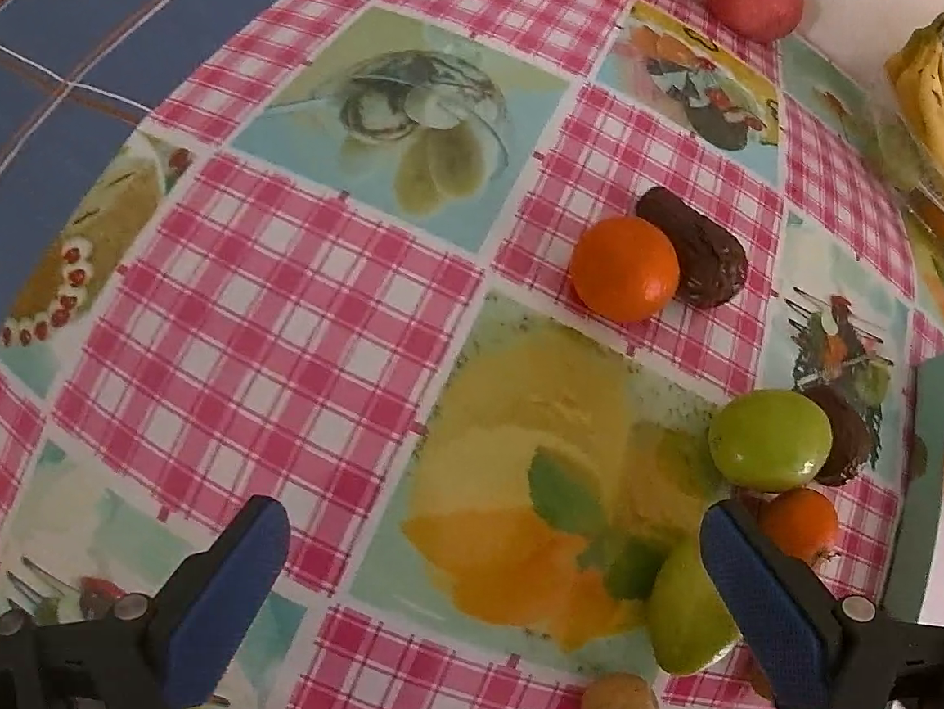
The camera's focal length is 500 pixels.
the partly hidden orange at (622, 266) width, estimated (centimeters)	3.7
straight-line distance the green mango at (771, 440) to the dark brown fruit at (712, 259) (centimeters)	7.0
